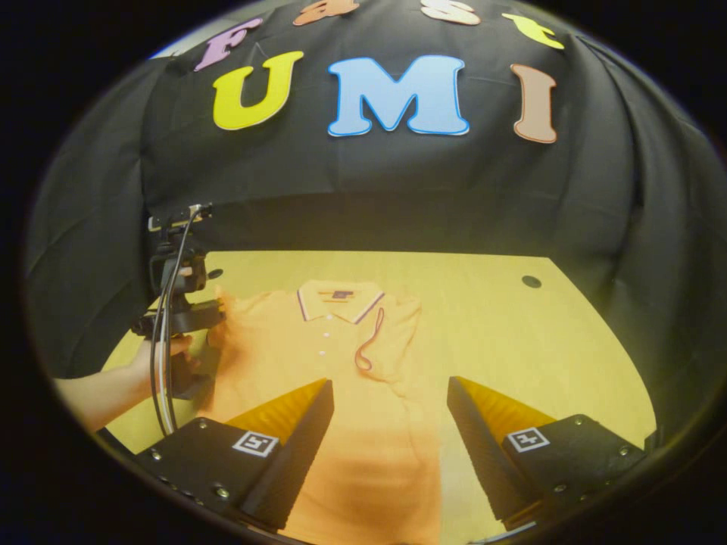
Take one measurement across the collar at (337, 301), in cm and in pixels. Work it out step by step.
Physical span ≈ 15.6 cm
Edge pixels: (298, 300), (376, 303)
Apparent span = √((376 - 298)² + (303 - 300)²) = 78 px
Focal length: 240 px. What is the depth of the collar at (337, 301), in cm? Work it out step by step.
Distance = focal length × physical span / apparent span = 240 × 15.6 / 78 = 48.0 cm
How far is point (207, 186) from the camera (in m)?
0.562
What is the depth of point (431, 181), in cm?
57.1
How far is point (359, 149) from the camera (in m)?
0.528
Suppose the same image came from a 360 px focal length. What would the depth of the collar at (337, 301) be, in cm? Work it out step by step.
Distance = focal length × physical span / apparent span = 360 × 15.6 / 78 = 72.0 cm
